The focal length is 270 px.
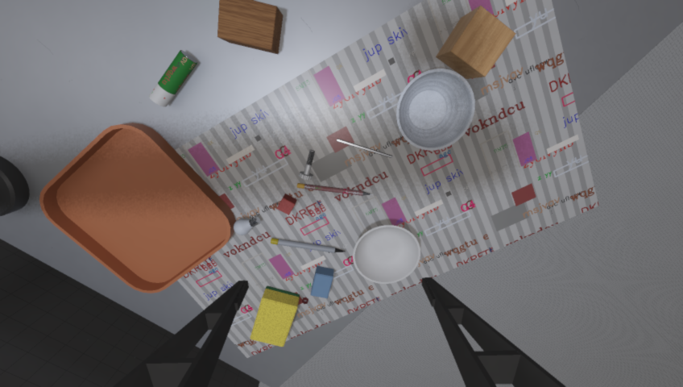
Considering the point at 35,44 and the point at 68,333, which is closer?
the point at 35,44

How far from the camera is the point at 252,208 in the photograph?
40.3 centimetres

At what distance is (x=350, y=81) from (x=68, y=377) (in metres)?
0.631

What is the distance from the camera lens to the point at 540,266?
128.1 centimetres

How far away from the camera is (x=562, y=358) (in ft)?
4.869

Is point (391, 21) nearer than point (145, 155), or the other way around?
point (391, 21)

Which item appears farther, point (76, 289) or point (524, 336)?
point (524, 336)

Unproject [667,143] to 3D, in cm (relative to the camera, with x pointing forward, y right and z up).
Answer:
(109.1, 130.4, 19.8)

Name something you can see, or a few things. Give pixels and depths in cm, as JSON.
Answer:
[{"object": "bulb", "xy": [246, 225], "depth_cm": 39.0}, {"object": "pen", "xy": [332, 189], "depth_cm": 38.8}, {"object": "cube", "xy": [287, 204], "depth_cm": 38.1}, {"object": "bowl", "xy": [435, 109], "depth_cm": 35.5}, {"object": "bolt", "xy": [308, 167], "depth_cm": 36.9}]

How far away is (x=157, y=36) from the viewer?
328 millimetres

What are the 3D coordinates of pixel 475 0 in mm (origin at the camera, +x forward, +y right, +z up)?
(318, 156, 225)

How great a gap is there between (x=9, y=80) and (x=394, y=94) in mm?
486

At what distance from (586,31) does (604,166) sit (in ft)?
3.654

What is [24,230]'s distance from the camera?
413 millimetres

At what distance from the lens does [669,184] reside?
114.9 cm

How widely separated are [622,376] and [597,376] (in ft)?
0.470

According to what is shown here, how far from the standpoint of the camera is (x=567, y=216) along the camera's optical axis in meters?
0.414

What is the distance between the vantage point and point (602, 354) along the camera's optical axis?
1.477m
